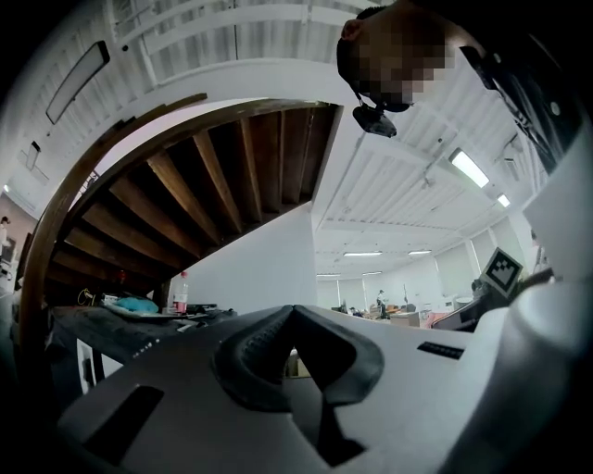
Question: Depth-wise, the surface at (407, 226) or the surface at (220, 317): which comes first? Answer in JSON.
Answer: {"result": "surface at (220, 317)"}

Question: Compare the surface at (384, 266) with the surface at (397, 138): which one is closer to the camera? Answer in JSON.
Answer: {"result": "surface at (397, 138)"}

Question: How far do you reckon the surface at (384, 143) is from the surface at (220, 317)? Measure in inches. Answer in JSON.
Answer: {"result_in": 78.4}

Question: farther from camera: the surface at (287, 112) or the surface at (406, 231)? Answer in JSON.
Answer: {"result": "surface at (406, 231)"}

